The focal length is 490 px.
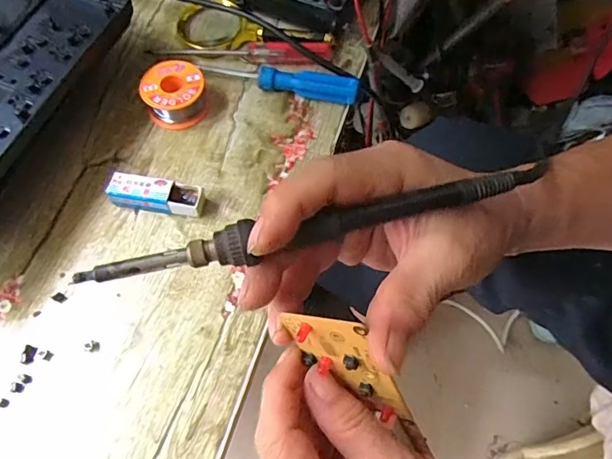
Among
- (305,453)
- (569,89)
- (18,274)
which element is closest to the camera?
(305,453)

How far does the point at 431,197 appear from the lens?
0.741 ft

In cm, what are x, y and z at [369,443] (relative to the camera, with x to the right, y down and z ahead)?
(3.0, 10.2, 23.2)

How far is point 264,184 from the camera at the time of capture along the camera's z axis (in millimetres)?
403

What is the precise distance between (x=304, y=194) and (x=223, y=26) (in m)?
0.340

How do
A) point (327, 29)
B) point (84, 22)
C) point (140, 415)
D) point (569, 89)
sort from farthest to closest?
point (569, 89) → point (327, 29) → point (84, 22) → point (140, 415)

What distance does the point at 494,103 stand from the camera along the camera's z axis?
860mm

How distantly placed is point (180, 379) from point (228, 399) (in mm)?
35

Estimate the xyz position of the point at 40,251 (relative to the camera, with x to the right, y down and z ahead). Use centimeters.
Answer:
(-20.5, 1.7, 37.5)

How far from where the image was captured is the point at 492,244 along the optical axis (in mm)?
239

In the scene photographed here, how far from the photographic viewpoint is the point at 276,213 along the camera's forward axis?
20.1cm

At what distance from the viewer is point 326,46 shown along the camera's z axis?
17.93 inches

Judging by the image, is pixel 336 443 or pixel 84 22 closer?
pixel 336 443

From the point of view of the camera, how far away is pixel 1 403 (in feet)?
1.065

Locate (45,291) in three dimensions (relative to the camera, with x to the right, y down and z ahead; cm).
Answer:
(-19.3, 4.6, 36.1)

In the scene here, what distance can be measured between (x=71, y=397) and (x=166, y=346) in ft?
0.227

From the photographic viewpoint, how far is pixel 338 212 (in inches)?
8.77

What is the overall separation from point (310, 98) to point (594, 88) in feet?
2.328

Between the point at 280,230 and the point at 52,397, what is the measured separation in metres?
0.236

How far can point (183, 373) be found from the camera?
33.3 centimetres

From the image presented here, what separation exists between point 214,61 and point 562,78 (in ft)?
2.418

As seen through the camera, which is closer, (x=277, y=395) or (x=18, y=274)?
(x=277, y=395)

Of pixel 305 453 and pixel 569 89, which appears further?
pixel 569 89
